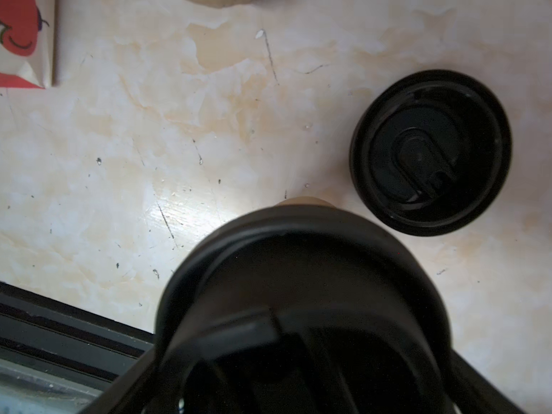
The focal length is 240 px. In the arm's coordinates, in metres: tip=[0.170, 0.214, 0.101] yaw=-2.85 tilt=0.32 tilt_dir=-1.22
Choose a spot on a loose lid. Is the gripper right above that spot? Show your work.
Loose lid: at (430, 153)
Where the gripper would land: (303, 250)
Gap right in the picture ≈ 0.083 m
Gap up in the picture ≈ 0.069 m
Picture right, in the arm's axes = (cos(yaw), sin(yaw)) = (cos(-2.85), sin(-2.85)) = (-0.958, -0.287)
Picture up, in the arm's axes = (-sin(yaw), cos(yaw)) = (0.287, -0.958)
Move = gap right · picture right + gap up · picture up = 0.083 · (-0.958, -0.287) + 0.069 · (0.287, -0.958) = (-0.060, -0.090) m
New position = tip + move = (0.170, 0.214) + (-0.060, -0.090) = (0.110, 0.124) m
Distance to move = √((-0.060)² + (-0.090)²) = 0.108 m
Lined up (within 0.02 m)? 0.108 ≥ 0.02, so no
